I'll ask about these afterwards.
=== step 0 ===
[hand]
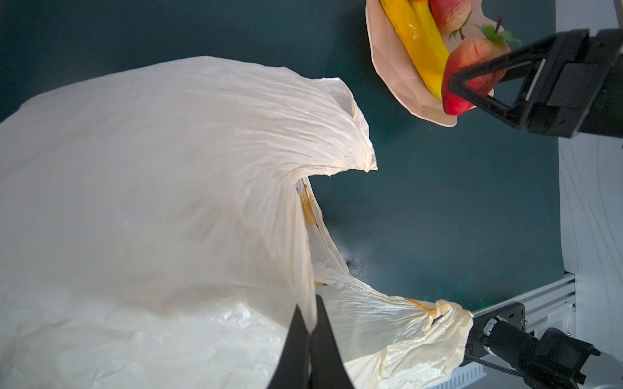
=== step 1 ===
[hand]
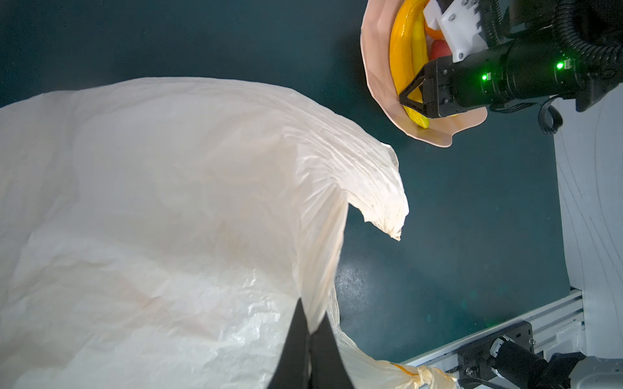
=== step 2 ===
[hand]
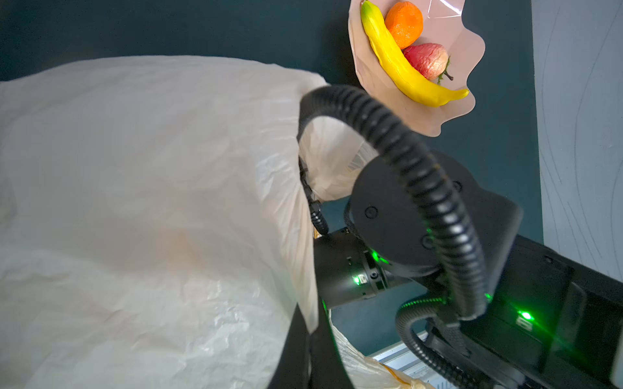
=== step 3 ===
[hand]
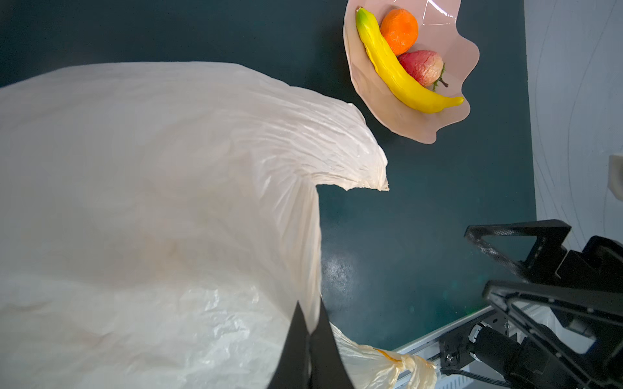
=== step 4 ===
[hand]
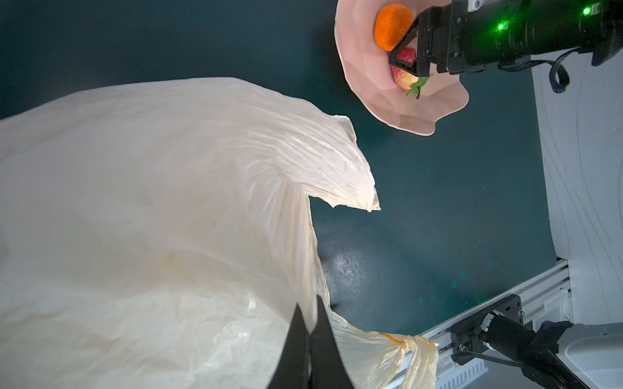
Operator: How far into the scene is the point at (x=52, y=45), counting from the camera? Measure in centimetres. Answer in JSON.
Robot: {"result_cm": 22.8}
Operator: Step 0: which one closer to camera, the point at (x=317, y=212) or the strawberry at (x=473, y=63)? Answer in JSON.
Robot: {"result": "strawberry at (x=473, y=63)"}
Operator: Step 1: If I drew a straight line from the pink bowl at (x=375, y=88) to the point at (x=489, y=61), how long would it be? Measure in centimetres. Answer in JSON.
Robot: {"result_cm": 12.5}
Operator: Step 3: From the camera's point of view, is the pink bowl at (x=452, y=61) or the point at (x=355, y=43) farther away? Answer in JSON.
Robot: {"result": "pink bowl at (x=452, y=61)"}
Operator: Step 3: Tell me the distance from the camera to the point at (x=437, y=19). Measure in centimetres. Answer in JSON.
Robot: {"result_cm": 34.3}
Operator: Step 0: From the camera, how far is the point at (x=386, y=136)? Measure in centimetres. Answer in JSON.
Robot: {"result_cm": 34.9}
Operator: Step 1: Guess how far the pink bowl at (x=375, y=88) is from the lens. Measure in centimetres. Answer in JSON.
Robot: {"result_cm": 30.7}
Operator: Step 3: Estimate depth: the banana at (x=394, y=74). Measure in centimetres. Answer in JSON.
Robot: {"result_cm": 31.8}
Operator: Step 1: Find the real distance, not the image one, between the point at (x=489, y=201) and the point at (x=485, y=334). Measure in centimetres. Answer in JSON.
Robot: {"result_cm": 23.9}
